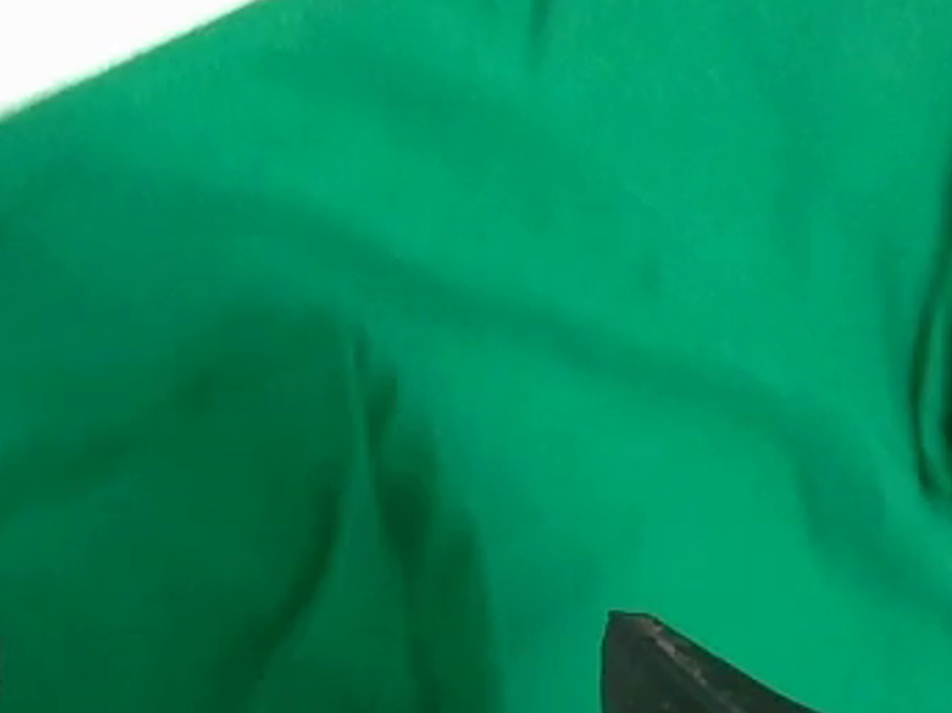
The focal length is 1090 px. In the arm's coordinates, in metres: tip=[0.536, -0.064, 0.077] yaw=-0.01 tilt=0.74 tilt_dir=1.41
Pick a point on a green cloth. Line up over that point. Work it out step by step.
Green cloth: at (706, 239)
Going straight down, the gripper lands at: (263, 552)
Error right in the picture ≈ 0.082 m
Error up in the picture ≈ 0.059 m
Picture right, in the arm's axes = (cos(yaw), sin(yaw)) = (cos(-0.01), sin(-0.01)) = (1.000, -0.010)
Picture up, in the arm's axes = (-sin(yaw), cos(yaw)) = (0.010, 1.000)
Move = error right × picture right + error up × picture up = 0.082 × (1.000, -0.010) + 0.059 × (0.010, 1.000) = (0.083, 0.058) m
New position = tip + move = (0.536, -0.064) + (0.083, 0.058) = (0.619, -0.006) m
Distance to move = √(0.083² + 0.058²) = 0.101 m
Already lined up (within 0.02 m)? 0.101 ≥ 0.02, so no
